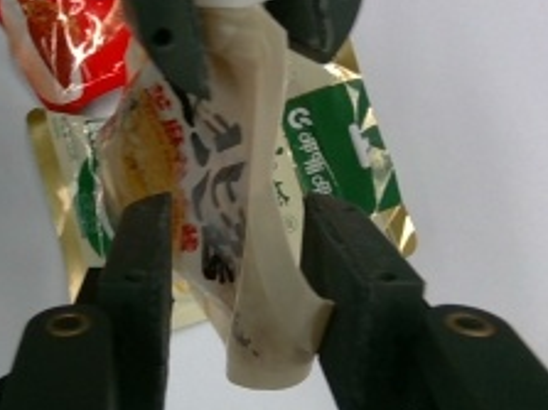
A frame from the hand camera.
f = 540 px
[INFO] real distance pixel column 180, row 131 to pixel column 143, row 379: 0.069 m
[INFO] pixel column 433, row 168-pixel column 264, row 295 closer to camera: pixel column 264, row 295
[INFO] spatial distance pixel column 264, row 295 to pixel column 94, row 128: 0.186 m
